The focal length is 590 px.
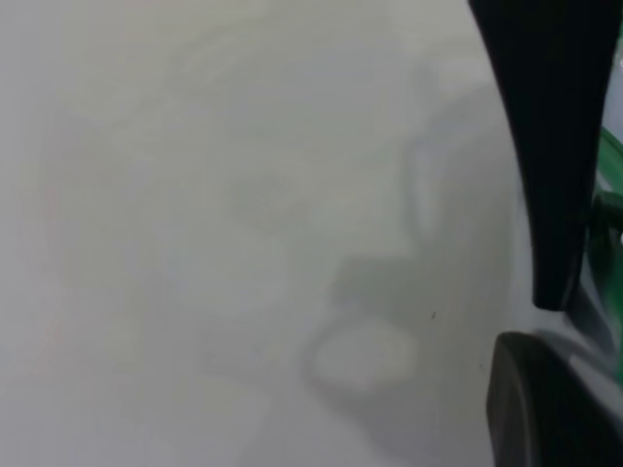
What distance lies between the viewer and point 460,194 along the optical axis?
0.26 metres

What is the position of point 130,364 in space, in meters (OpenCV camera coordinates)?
(-0.080, 0.053, 0.256)

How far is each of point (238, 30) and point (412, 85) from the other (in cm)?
10.9

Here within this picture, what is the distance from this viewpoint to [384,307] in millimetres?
241

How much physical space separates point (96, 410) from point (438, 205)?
0.17 m

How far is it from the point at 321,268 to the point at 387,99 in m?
0.09

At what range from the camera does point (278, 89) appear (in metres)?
0.31

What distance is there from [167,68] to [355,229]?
15.3 cm

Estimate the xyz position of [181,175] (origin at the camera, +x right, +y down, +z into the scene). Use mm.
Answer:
(-68, -32, 296)

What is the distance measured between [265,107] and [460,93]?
0.317ft

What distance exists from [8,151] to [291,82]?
163mm

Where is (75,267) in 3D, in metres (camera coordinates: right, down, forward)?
(-0.115, 0.013, 0.286)

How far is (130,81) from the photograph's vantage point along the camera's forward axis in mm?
335

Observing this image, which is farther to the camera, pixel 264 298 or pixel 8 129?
pixel 8 129

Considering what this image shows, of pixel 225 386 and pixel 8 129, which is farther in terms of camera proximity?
pixel 8 129

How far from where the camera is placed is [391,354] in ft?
0.76

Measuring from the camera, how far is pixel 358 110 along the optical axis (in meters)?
0.29

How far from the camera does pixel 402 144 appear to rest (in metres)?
0.27

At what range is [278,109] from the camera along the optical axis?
0.988 feet

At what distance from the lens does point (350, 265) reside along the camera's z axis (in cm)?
25.3
